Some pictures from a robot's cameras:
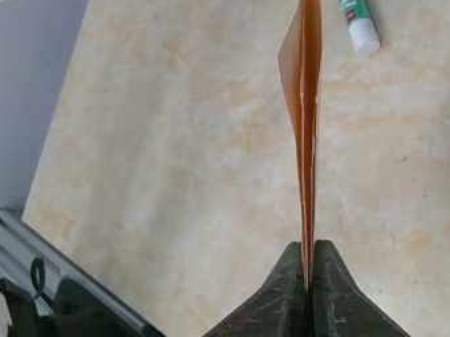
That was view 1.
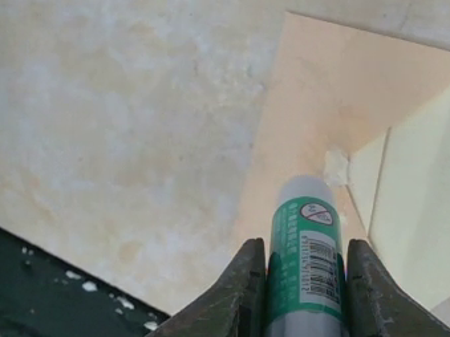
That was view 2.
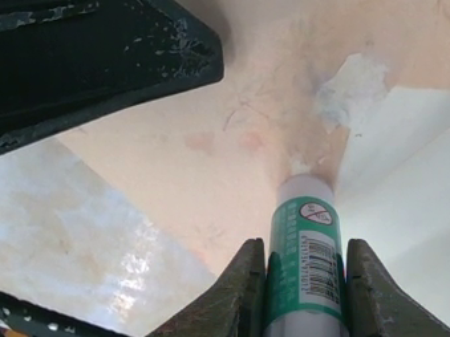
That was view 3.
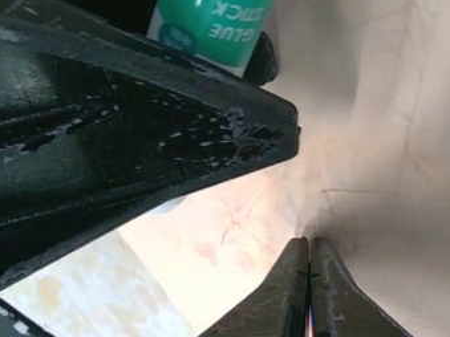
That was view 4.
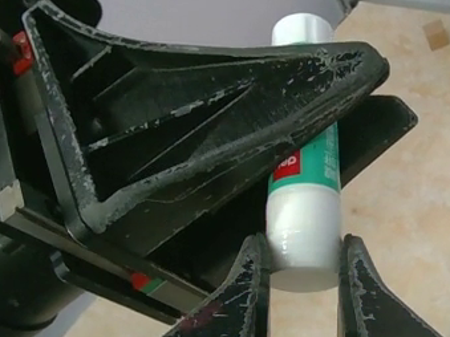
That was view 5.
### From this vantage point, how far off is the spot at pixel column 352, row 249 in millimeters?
Approximately 128 mm

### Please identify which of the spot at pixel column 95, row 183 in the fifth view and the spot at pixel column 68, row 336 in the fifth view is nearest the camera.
The spot at pixel column 95, row 183 in the fifth view

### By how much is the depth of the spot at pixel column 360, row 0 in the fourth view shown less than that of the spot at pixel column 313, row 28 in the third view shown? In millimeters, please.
35 mm

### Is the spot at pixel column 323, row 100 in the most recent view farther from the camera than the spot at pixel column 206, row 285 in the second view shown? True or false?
False

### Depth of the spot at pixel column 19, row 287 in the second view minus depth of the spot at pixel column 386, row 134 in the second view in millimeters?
Approximately 147 mm

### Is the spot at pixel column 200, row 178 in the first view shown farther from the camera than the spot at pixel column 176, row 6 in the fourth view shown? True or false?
True

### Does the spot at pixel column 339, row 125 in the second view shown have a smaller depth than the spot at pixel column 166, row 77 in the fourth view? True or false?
False

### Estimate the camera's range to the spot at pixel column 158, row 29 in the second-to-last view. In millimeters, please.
Approximately 105 mm

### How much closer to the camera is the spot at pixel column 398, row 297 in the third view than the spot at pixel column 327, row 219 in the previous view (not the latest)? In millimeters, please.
45 mm

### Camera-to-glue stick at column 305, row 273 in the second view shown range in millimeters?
Approximately 126 mm

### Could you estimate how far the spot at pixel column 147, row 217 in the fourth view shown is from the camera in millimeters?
Approximately 193 mm

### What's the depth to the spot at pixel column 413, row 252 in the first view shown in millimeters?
Approximately 390 mm

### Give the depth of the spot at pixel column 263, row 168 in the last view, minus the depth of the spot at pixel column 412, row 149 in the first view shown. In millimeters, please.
-259 mm

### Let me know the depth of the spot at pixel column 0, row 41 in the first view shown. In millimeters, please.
Approximately 789 mm

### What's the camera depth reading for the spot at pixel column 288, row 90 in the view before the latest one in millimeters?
Approximately 136 mm

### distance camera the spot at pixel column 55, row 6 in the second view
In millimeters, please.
Approximately 431 mm

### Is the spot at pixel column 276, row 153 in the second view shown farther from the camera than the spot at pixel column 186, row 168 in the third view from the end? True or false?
True

